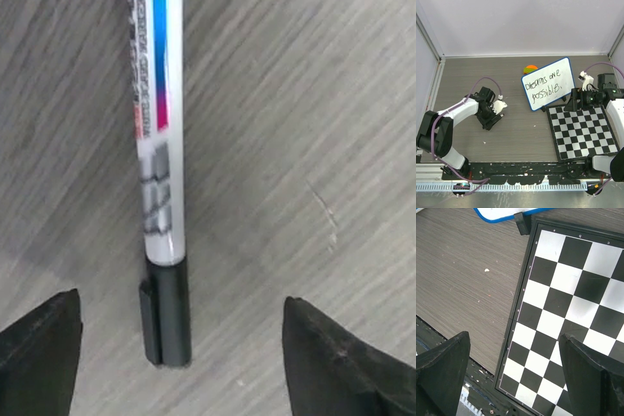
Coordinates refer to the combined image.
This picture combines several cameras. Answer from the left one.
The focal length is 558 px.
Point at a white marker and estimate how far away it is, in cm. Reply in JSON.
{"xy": [156, 120], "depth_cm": 12.3}
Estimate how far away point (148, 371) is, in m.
0.182
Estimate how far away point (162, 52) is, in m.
0.114
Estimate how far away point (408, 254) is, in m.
0.154
